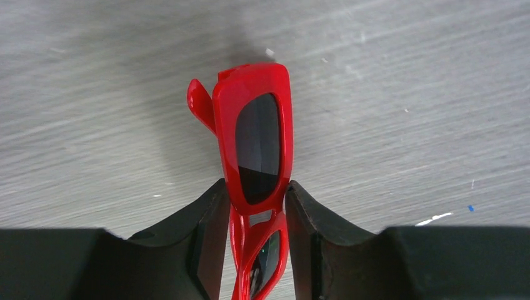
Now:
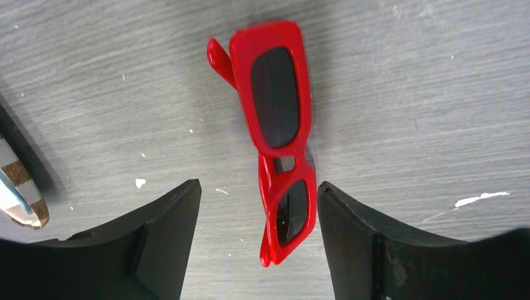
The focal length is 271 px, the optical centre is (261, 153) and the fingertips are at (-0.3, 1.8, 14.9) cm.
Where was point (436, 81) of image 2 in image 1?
[394, 130]
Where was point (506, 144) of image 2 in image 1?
[450, 175]
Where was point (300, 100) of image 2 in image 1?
[283, 151]
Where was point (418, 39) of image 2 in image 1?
[378, 97]
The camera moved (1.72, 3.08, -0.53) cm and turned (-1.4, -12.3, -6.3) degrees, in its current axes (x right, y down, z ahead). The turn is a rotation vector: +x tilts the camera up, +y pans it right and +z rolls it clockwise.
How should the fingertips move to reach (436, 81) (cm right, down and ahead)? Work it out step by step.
In image 1: (394, 130)
Lens distortion: small
Without the rotation = (394, 130) rotated by (1.4, 12.3, 6.3) degrees = (479, 140)
Shift in y = 140 − 81 = 59 px
Pixels from centre = 140 − 153 = -13 px
Depth = (focal length × move down − pixels from centre × move ahead) ÷ shift = (271 × 3.08 − (-13) × (-0.53)) ÷ 59 = (834.68 − 6.89) ÷ 59 = 827.79 ÷ 59 = 14.0 cm
Right of the camera = (x − centre x) × depth ÷ focal length = (436 − 261) × 14.0 ÷ 271 = 9.0 cm
Down from the camera = (y − centre y) × depth ÷ focal length = (81 − 153) × 14.0 ÷ 271 = -3.7 cm
Offset = (right, down, depth) − fingertips = (9.0, -3.7, 14.0) − (-0.3, 1.8, 14.9) = (9.3, -5.5, -0.9) cm
Between the fingers? no
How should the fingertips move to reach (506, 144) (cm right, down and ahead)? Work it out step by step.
In image 1: (450, 175)
Lens distortion: small
Without the rotation = (450, 175) rotated by (1.4, 12.3, 6.3) degrees = (548, 201)
Shift in y = 201 − 144 = 57 px
Pixels from centre = 201 − 153 = 48 px
Depth = (focal length × move down − pixels from centre × move ahead) ÷ shift = (271 × 3.08 − 48 × (-0.53)) ÷ 57 = (834.68 − (-25.44)) ÷ 57 = 860.12 ÷ 57 = 15.1 cm
Right of the camera = (x − centre x) × depth ÷ focal length = (506 − 261) × 15.1 ÷ 271 = 13.7 cm
Down from the camera = (y − centre y) × depth ÷ focal length = (144 − 153) × 15.1 ÷ 271 = -0.5 cm
Offset = (right, down, depth) − fingertips = (13.7, -0.5, 15.1) − (-0.3, 1.8, 14.9) = (14.0, -2.3, 0.2) cm
Between the fingers? no
